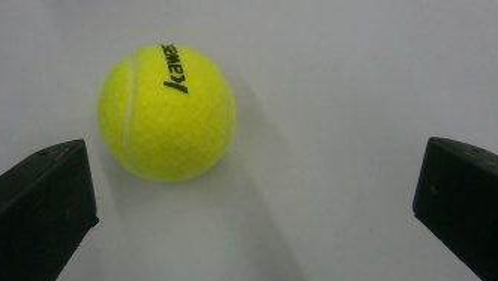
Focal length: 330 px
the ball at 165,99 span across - 6.1 cm.
